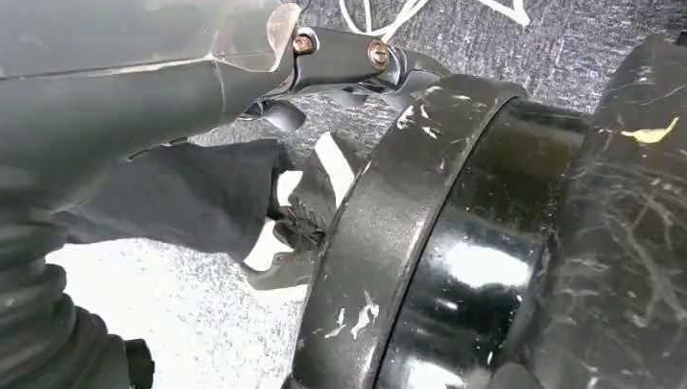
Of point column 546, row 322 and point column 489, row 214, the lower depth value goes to point column 546, row 322.
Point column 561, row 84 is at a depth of 24.1 inches.
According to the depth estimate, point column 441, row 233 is 2.9 inches from the camera.
